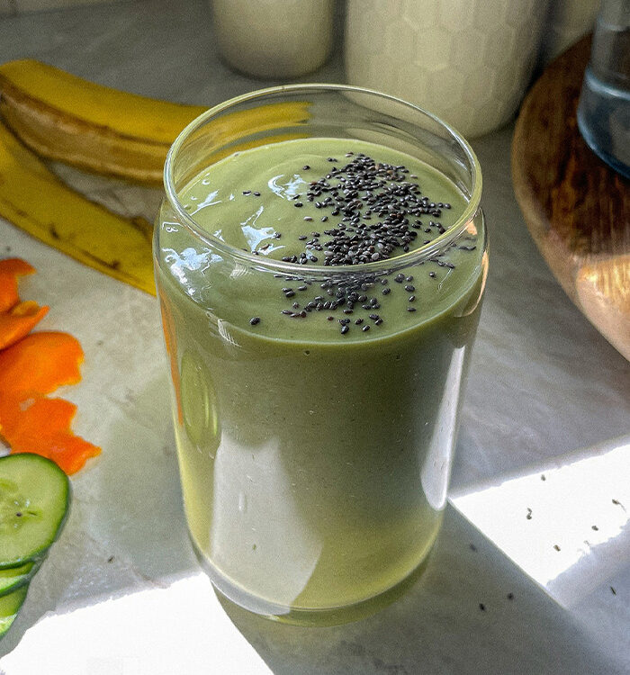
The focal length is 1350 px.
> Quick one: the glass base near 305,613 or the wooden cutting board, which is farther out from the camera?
wooden cutting board
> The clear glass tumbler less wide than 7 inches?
yes
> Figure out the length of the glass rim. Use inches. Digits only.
2.7
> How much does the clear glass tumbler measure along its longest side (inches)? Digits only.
4.9
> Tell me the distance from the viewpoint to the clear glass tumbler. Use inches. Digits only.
11.7
